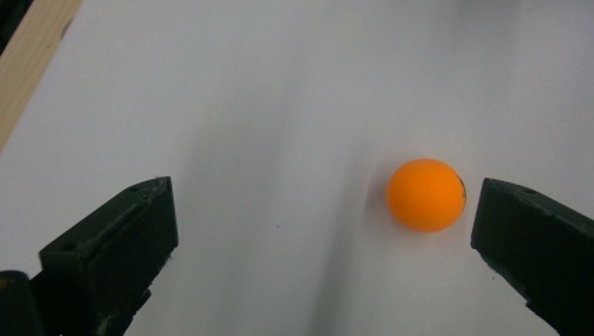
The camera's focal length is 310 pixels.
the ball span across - 38 mm
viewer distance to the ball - 153 mm
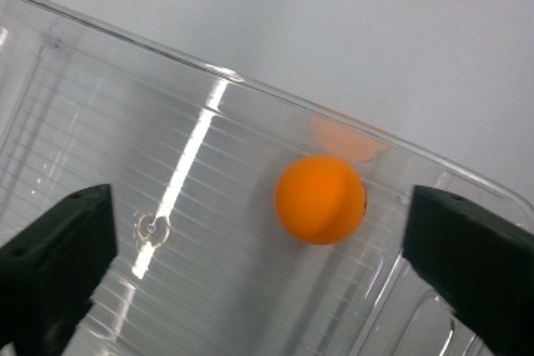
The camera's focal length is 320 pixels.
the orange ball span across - 38 mm
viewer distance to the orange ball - 131 mm
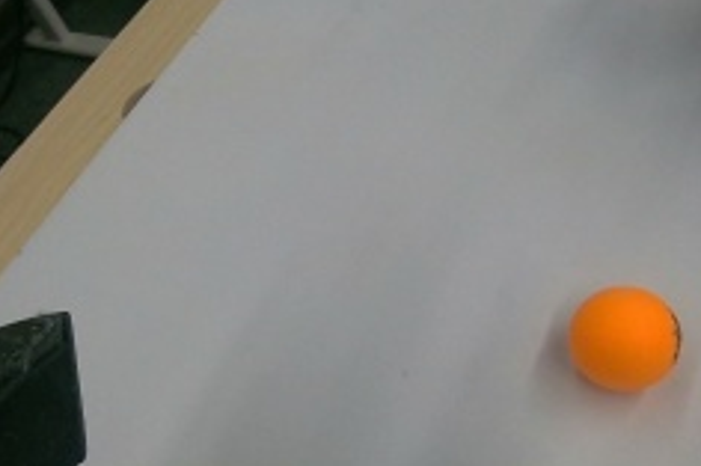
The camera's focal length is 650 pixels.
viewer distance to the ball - 235 mm
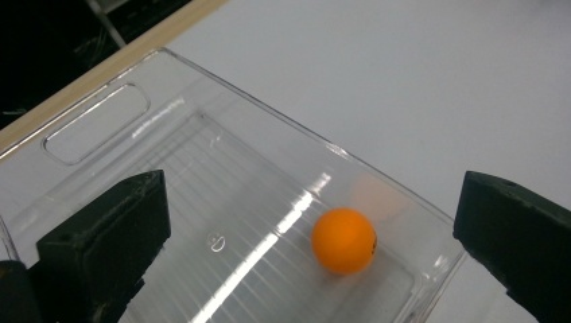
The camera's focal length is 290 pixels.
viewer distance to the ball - 168 mm
